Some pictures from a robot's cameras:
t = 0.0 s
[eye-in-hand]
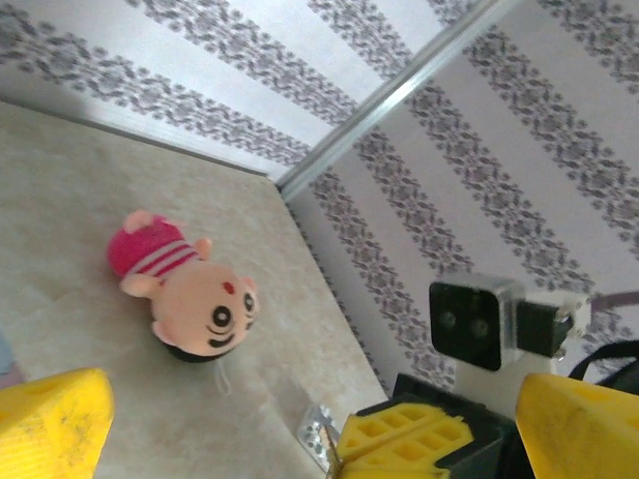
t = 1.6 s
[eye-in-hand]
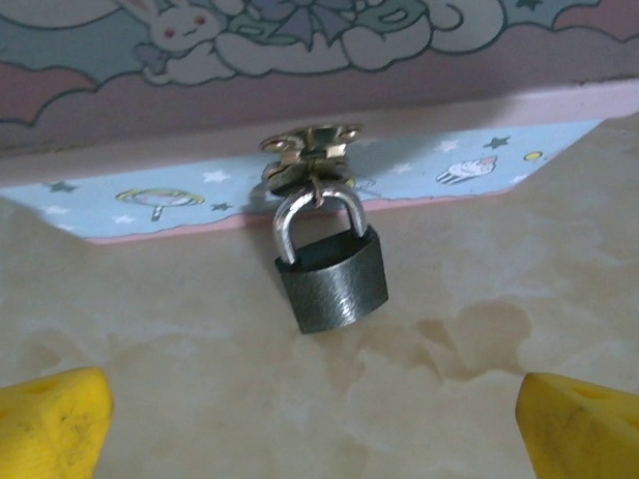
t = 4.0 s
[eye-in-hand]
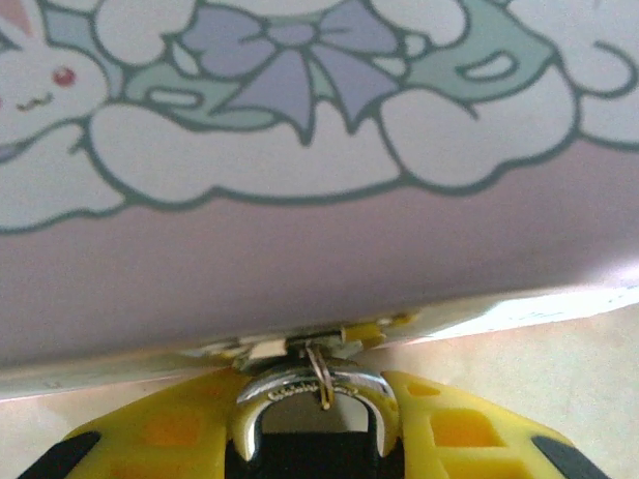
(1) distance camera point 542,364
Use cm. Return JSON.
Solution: {"estimate_cm": 10.1}
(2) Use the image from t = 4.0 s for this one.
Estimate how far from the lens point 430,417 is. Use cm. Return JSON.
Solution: {"estimate_cm": 7.2}
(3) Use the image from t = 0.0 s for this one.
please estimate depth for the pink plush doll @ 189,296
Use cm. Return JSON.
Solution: {"estimate_cm": 39.9}
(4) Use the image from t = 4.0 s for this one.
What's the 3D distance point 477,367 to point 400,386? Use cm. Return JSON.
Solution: {"estimate_cm": 3.2}
